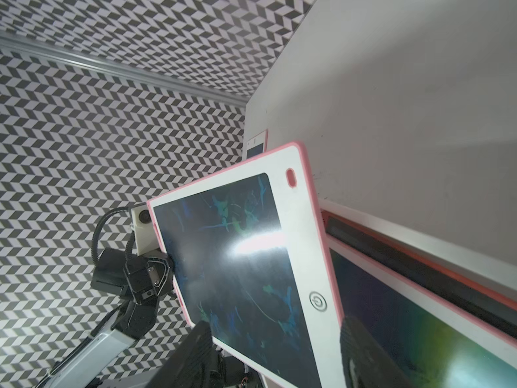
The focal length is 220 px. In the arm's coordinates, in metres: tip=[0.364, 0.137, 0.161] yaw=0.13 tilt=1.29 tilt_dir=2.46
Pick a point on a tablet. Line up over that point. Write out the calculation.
Tablet: at (240, 232)
Going straight down, the gripper lands at: (251, 327)
Error right in the image ~ -0.064 m
Error up in the image ~ 0.051 m
Image right, in the arm's axes = (cos(yaw), sin(yaw)) = (cos(0.13), sin(0.13)) = (0.992, 0.130)
Image up, in the arm's axes = (-sin(yaw), cos(yaw)) = (-0.130, 0.992)
Move = error right * image right + error up * image up = -0.064 * (0.992, 0.130) + 0.051 * (-0.130, 0.992) = (-0.070, 0.042) m
New position = tip + move = (0.364, 0.137) + (-0.070, 0.042) = (0.294, 0.179) m
Distance to move = sqrt((-0.070)**2 + 0.042**2) = 0.082 m
Lined up already (within 0.02 m)? 0.082 >= 0.02, so no
